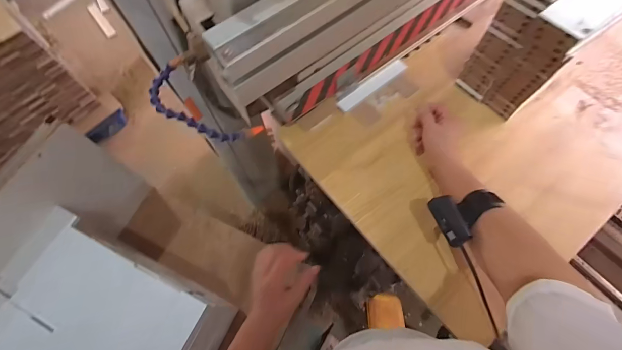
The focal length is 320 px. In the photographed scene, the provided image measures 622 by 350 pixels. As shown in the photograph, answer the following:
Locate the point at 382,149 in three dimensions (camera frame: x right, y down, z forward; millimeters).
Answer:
(131, -47, 586)

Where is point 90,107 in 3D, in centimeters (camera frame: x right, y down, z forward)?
(-113.4, -34.9, 165.0)

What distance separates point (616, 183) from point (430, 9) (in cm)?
44.0

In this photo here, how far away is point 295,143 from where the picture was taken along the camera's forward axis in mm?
595

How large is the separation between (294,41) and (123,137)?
164.4 cm

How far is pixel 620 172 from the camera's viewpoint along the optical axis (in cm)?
53.9

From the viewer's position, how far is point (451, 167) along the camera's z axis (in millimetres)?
509

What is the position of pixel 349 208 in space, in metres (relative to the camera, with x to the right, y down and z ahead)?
(0.065, 0.057, 0.546)

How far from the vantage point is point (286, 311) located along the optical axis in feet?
1.521

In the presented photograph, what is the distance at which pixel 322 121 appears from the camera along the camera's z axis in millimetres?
611

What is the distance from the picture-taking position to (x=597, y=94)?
61.3 cm

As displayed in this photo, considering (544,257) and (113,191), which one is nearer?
(544,257)

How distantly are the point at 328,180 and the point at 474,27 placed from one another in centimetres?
47.1

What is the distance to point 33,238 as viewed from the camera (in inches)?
27.05

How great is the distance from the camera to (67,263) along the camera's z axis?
0.669m

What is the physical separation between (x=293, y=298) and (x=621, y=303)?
121.3cm

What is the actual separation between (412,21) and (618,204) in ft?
1.521

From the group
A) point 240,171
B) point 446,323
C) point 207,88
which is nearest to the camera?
point 446,323

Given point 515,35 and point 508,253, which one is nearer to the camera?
point 508,253

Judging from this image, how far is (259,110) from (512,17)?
0.571 m

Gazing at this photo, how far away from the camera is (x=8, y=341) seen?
610 mm

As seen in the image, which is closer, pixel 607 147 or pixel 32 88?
pixel 607 147

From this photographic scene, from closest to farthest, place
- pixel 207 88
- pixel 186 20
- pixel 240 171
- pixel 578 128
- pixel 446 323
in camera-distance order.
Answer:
1. pixel 446 323
2. pixel 186 20
3. pixel 578 128
4. pixel 207 88
5. pixel 240 171
